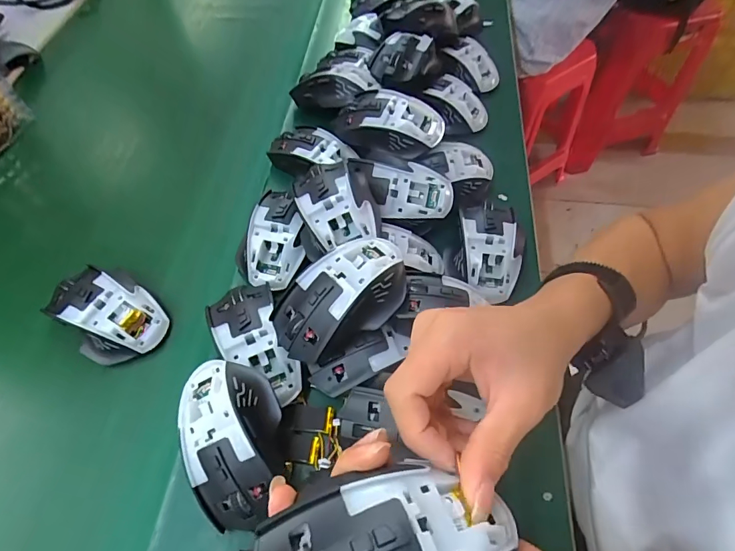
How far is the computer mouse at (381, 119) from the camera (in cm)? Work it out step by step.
Endpoints: (340, 110), (444, 135)
Actual size ≈ 11.0 cm
Size in the image = √((444 - 340)² + (135 - 110)²) = 107 px
Focal length ≈ 430 px
Distance from the camera = focal length · actual size / size in the image = 430 · 11.0 / 107 = 44.2 cm
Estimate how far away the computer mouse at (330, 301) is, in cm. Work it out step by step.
Endpoints: (277, 340), (402, 258)
Actual size ≈ 11.7 cm
Size in the image = √((402 - 277)² + (340 - 258)²) = 149 px
Distance from the camera = focal length · actual size / size in the image = 430 · 11.7 / 149 = 33.8 cm
